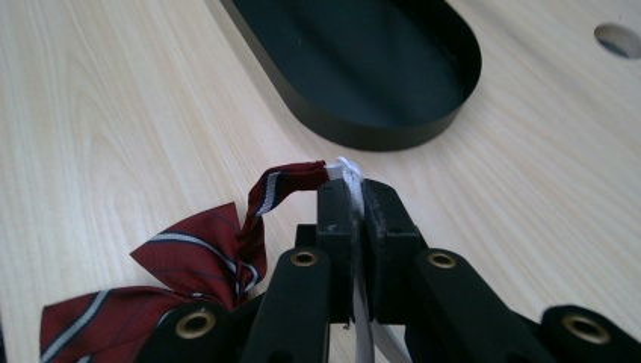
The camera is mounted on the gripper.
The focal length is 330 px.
Seen from the camera, the spot at [135, 259] lies at a depth of 18.5 cm.
Seen from the camera, the spot at [531, 292] lies at a depth of 19.5 cm.
Seen from the camera, the spot at [590, 138] lies at a depth of 25.4 cm.
Seen from the camera, the spot at [479, 200] lies at a depth of 22.1 cm.
Seen from the camera, the spot at [82, 168] lies at a depth of 21.4 cm.
Seen from the camera, the spot at [483, 94] lies at a depth of 26.7 cm.
The depth of the spot at [537, 112] is 26.2 cm.
